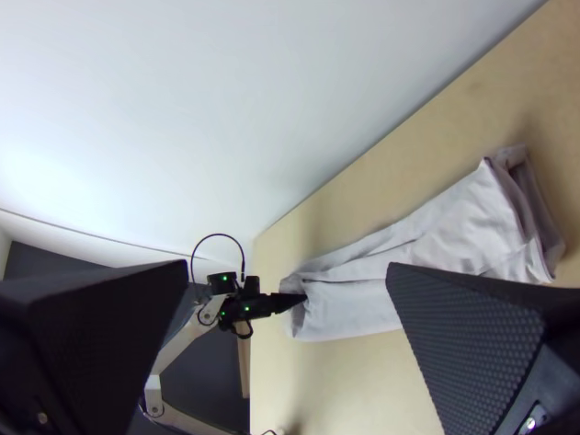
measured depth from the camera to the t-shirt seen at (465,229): 369 millimeters
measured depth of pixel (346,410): 528 millimeters
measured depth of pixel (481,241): 343 millimeters
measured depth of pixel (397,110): 560 millimeters
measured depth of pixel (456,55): 427 millimeters
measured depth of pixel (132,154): 663 millimeters
